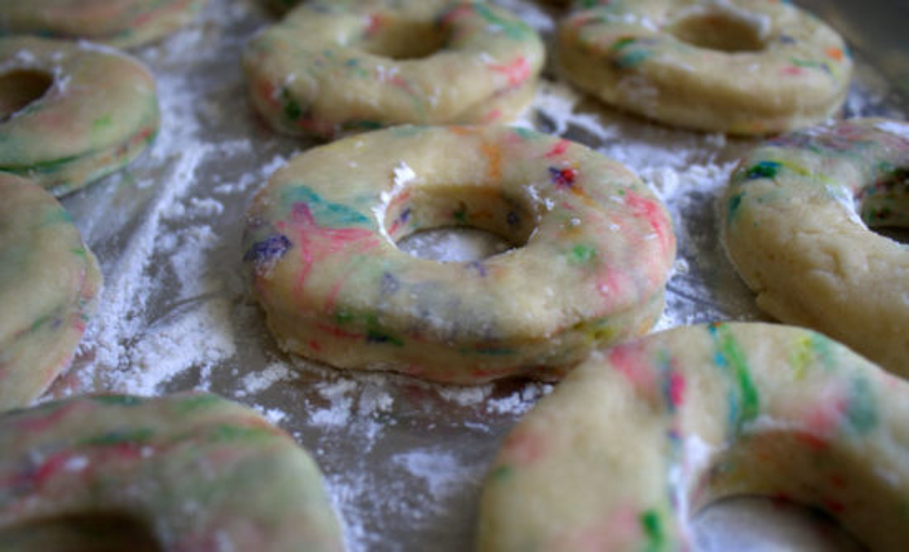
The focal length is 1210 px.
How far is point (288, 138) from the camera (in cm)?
26.7
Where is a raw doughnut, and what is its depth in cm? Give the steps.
Position in the image: (456, 304)
Edges: (245, 255), (675, 252)
Size in pixels = √((675 − 245)² + (255 − 252)²) = 430 px
True size ≈ 7.5 cm
Distance = focal length × true size ÷ size in pixels = 1210 × 7.5 ÷ 430 = 21.1 cm
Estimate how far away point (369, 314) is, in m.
0.203
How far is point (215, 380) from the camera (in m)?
0.212
